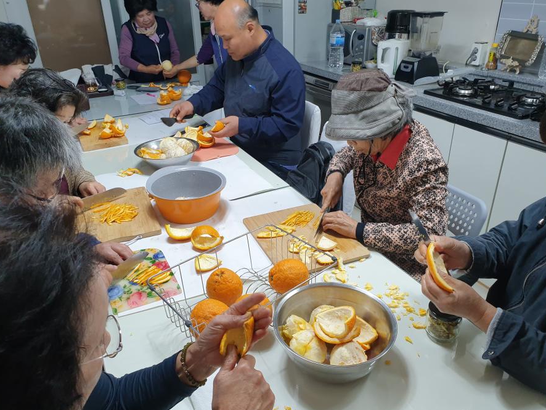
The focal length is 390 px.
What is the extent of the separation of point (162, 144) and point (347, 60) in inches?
96.2

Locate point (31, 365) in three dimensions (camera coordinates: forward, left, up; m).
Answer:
(0.46, 0.28, -0.19)

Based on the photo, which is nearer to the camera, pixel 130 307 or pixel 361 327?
pixel 361 327

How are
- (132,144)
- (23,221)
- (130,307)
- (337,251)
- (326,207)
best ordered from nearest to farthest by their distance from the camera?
(23,221) < (130,307) < (337,251) < (326,207) < (132,144)

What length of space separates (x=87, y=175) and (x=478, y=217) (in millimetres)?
1710

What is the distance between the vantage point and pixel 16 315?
45 centimetres

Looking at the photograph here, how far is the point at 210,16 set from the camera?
10.6 ft

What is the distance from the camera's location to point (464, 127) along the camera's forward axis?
8.23 ft

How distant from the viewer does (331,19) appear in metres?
4.06

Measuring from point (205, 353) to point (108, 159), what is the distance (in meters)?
1.63

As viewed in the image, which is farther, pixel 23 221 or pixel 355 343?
pixel 355 343

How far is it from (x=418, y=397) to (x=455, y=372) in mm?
121

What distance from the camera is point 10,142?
1178mm

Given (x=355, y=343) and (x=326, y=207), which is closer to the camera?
(x=355, y=343)

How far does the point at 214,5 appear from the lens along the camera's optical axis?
10.3 feet

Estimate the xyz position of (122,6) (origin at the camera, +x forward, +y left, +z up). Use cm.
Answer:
(469, 181, 238)

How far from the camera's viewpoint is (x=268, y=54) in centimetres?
234

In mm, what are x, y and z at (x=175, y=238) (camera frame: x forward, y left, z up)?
(1418, 353, -120)

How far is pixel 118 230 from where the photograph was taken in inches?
58.0

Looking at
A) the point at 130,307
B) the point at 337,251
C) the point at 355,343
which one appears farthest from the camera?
the point at 337,251

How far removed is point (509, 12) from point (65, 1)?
15.0 feet

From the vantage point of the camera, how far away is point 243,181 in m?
1.89

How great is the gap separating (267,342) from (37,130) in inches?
37.5
